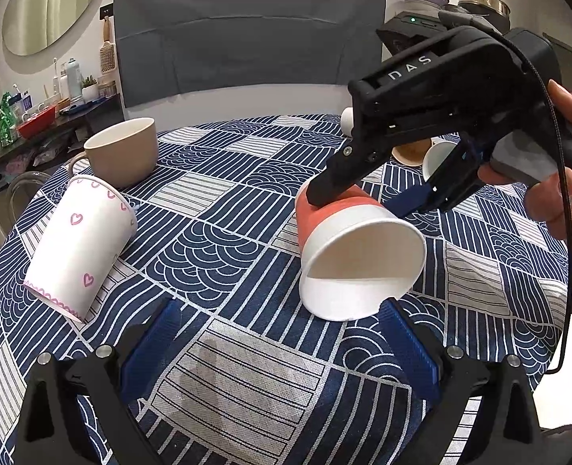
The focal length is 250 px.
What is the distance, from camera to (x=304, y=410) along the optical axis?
10.3 cm

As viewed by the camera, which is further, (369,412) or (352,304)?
(352,304)

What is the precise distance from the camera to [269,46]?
30.36 inches

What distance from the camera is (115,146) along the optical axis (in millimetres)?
209

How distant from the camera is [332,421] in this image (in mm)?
98

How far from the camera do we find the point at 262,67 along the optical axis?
82.6cm

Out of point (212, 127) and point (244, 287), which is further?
point (212, 127)

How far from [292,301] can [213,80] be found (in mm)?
956

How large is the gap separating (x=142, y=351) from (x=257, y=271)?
11.3 cm

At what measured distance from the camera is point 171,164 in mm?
307

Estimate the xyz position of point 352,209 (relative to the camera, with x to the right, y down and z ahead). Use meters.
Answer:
(0.035, -0.012, 0.125)

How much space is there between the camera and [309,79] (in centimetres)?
91.8

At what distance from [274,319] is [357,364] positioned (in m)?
0.058

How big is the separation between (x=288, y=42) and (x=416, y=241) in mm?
1021

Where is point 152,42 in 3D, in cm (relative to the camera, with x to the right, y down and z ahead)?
(-49.4, -71.5, 61.1)

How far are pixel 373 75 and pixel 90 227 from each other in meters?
0.184

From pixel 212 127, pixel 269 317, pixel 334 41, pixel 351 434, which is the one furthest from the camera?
pixel 334 41

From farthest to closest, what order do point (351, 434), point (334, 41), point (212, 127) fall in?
point (334, 41), point (212, 127), point (351, 434)

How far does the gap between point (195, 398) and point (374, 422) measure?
9.7cm

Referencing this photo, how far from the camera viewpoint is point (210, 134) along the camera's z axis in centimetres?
39.4

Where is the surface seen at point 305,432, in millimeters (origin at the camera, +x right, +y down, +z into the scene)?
(11, 101, 94)

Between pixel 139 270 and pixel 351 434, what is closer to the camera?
pixel 351 434

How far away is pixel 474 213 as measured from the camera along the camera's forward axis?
0.829 ft
